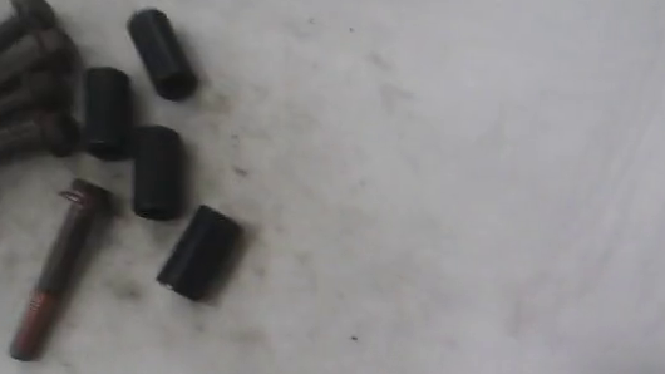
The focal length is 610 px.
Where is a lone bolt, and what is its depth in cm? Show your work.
Location: (58, 269)
Opposite edges: (11, 355), (92, 185)
Apparent size = sqrt((92 - 11)^2 + (355 - 185)^2) = 188 px
Real size: about 7.3 cm
Distance from the camera = focal length * real size / apparent size = 610 * 7.3 / 188 = 23.7 cm
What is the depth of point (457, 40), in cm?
24.6
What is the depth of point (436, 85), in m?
0.243
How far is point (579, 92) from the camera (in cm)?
23.3
